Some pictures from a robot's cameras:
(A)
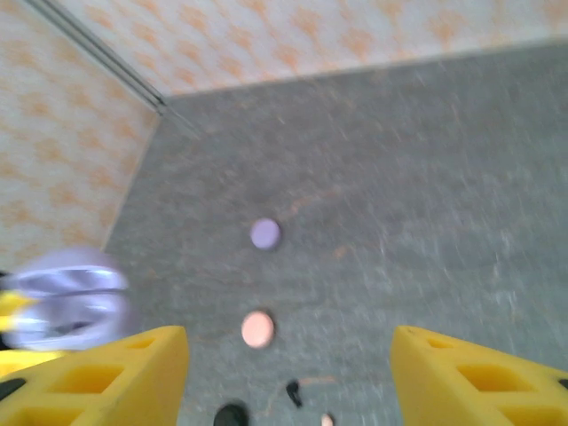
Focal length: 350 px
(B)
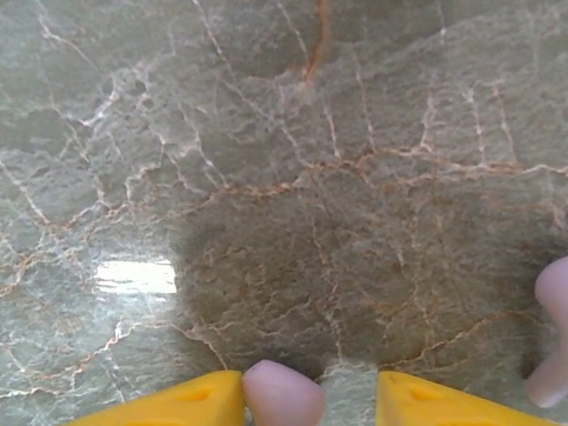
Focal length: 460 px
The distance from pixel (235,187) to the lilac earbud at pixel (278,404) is 3.9 cm.
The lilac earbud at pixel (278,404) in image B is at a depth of 8.2 cm.
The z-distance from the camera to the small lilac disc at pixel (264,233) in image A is 55.3 cm.
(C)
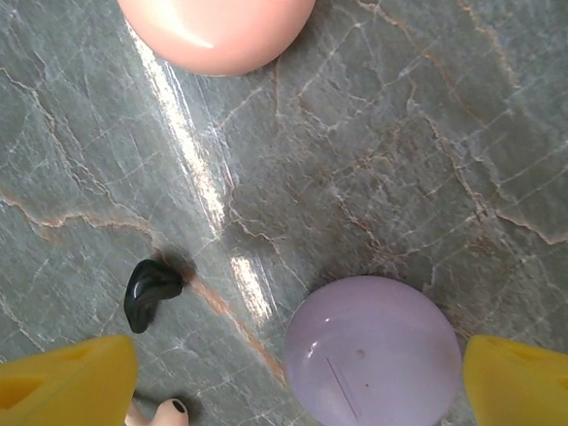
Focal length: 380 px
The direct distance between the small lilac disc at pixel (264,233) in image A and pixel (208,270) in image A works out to 13.1 cm.
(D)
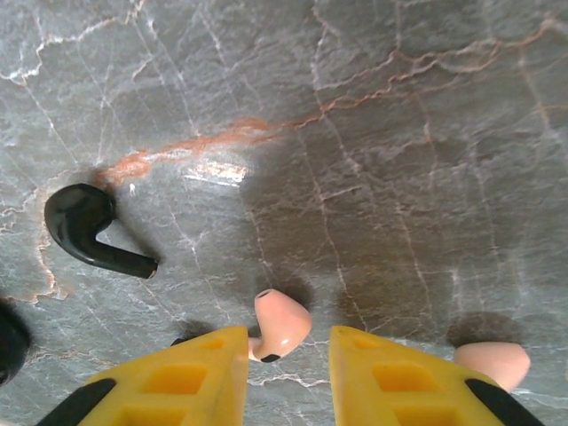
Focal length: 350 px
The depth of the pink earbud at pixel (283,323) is 8.8 cm.
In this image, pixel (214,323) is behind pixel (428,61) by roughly 5.0 cm.
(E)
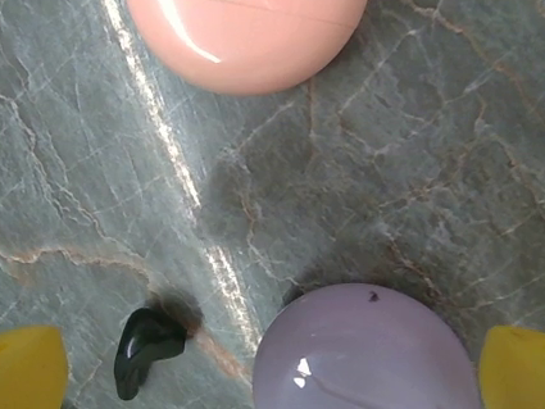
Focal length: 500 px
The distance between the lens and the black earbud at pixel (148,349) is 13.0 cm.
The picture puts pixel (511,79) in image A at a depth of 48.6 cm.
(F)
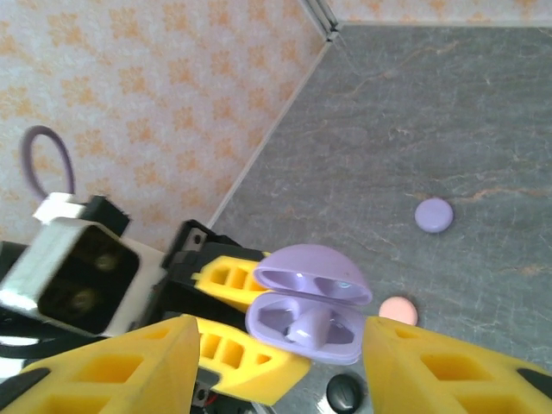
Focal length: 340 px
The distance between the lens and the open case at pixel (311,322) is 12.5 cm.
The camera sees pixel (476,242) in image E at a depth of 11.0 cm.
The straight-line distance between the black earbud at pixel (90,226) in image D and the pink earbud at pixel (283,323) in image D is 5.6 cm.
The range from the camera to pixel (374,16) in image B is 6.6 cm.
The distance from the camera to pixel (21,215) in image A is 69.7 cm.
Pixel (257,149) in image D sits 7.6 cm from the camera.
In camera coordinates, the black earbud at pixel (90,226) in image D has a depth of 9.0 cm.
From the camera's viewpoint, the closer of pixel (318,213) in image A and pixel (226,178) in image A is pixel (318,213) in image A.
